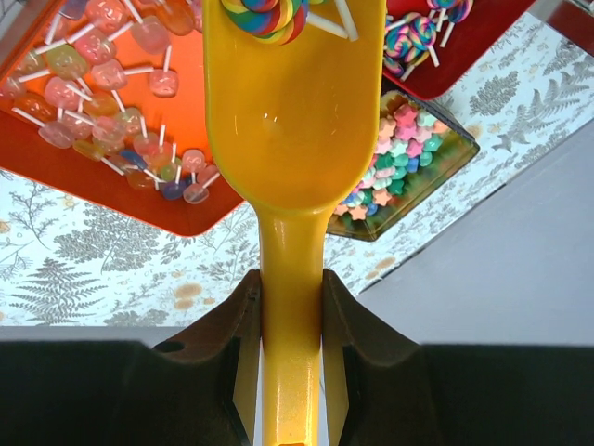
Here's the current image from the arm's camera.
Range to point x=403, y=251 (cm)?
Approx. 66.2 cm.
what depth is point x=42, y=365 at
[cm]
Approx. 3.3 cm.
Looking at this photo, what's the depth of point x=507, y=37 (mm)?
Approx. 346 mm.
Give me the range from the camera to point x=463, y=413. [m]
Approx. 0.031 m.
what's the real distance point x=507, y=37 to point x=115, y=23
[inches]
Approx. 13.5 in.
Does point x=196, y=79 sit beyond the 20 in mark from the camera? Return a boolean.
False
